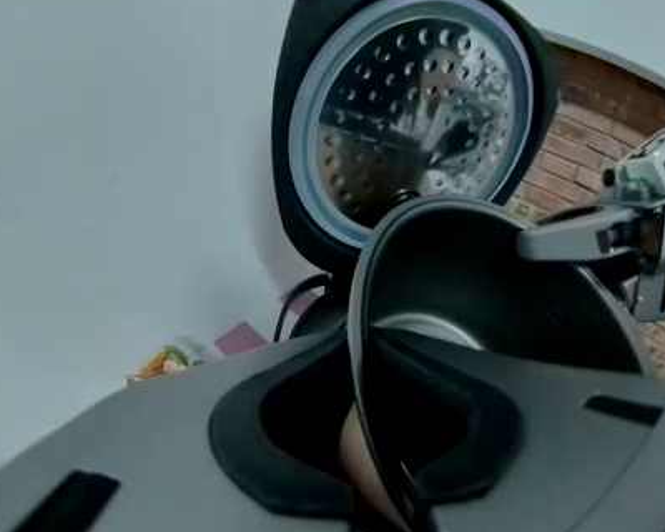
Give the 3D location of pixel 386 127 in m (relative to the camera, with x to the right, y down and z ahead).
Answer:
(0.040, -0.104, 0.166)

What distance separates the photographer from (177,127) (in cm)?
18.6

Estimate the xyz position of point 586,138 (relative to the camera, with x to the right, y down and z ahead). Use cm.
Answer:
(73.5, -33.1, 45.3)

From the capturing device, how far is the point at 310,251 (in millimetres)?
216

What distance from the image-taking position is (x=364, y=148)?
0.18 meters

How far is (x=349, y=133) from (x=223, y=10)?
169 millimetres

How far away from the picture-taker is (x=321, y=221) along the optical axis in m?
0.21

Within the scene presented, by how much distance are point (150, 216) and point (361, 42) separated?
23.7 centimetres

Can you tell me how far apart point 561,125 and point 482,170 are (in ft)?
2.12

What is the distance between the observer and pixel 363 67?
12.7 cm

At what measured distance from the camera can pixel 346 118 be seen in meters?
0.15

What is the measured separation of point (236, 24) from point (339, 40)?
14.2cm

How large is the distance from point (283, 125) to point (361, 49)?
0.07m

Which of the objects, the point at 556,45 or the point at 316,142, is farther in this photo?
the point at 556,45

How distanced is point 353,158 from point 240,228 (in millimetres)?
194

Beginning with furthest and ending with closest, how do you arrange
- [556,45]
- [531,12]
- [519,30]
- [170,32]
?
1. [556,45]
2. [531,12]
3. [170,32]
4. [519,30]

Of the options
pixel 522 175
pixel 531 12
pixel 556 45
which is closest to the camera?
pixel 522 175

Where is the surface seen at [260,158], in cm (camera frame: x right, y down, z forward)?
(-8.9, -12.5, 27.7)

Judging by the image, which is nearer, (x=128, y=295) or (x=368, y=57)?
(x=368, y=57)

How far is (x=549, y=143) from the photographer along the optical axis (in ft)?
1.73

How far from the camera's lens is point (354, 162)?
0.599ft

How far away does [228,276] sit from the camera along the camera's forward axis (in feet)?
1.13

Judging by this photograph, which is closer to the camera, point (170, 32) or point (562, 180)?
point (170, 32)
